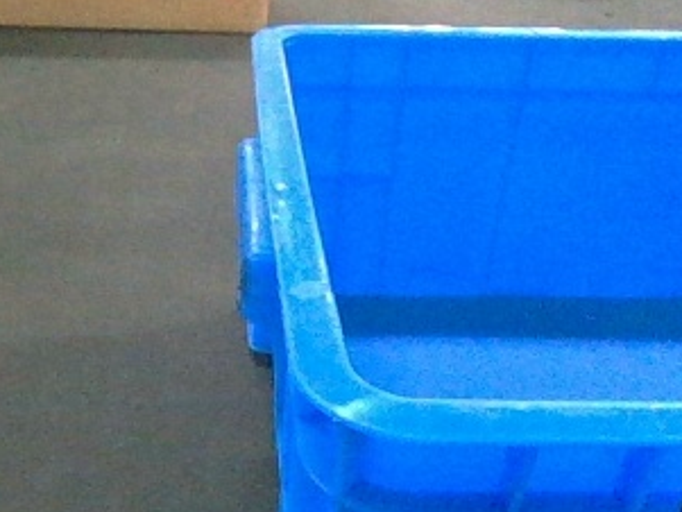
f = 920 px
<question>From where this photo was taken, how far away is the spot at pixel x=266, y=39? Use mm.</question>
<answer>468 mm</answer>
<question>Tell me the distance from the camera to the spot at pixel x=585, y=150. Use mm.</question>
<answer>529 mm</answer>
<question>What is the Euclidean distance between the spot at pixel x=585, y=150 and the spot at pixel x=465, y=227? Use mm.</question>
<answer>76 mm</answer>
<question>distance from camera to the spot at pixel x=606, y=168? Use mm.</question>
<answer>535 mm</answer>
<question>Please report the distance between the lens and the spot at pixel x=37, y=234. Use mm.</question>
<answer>635 mm</answer>
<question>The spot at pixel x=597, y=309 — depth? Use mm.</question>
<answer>563 mm</answer>
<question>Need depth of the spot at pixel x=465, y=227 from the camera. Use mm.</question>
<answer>542 mm</answer>
